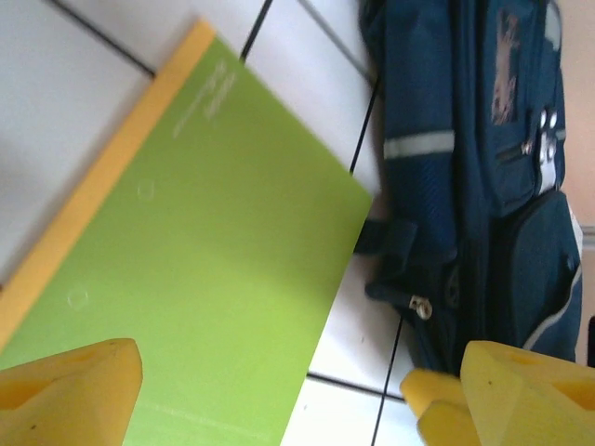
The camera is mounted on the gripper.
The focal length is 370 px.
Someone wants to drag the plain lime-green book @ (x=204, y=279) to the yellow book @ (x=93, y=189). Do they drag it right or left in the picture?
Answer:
Left
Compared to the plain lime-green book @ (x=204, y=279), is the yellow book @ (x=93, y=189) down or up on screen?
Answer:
Up
